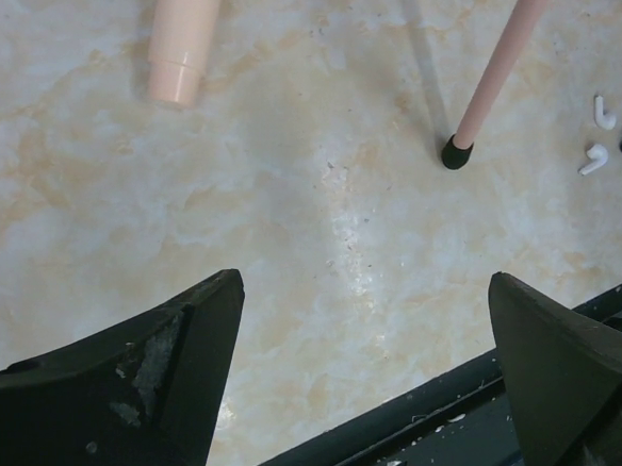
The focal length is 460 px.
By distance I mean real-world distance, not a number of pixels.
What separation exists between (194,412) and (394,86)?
0.884 feet

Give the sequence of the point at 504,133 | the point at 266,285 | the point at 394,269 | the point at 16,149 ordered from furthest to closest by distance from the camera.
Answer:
the point at 504,133, the point at 394,269, the point at 266,285, the point at 16,149

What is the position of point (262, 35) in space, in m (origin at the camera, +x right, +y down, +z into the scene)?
(-0.030, -0.125, 0.292)

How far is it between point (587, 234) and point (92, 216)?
1.274 ft

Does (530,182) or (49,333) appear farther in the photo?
(530,182)

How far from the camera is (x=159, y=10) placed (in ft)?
0.83

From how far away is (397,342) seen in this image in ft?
1.10

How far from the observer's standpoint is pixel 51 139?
0.864ft

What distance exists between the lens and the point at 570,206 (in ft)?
1.25

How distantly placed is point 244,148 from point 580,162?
0.960 feet

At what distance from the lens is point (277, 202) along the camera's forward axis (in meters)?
0.30

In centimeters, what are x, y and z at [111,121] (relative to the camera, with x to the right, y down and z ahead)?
(-11.2, -6.3, 27.1)

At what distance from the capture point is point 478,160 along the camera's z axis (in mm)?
348

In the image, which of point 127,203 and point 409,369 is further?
point 409,369

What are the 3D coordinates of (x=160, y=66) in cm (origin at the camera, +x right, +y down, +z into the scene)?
(-8.0, -9.0, 25.5)

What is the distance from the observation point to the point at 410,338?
34.0cm

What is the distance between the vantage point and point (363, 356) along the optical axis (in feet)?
1.08

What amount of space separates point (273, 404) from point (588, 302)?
29.6 centimetres

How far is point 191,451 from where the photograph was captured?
0.11 meters

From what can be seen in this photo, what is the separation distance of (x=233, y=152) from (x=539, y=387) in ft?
0.77

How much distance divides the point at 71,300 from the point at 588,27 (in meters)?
0.45

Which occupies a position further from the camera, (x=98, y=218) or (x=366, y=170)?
(x=366, y=170)

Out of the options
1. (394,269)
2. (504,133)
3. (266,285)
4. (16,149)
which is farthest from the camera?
(504,133)
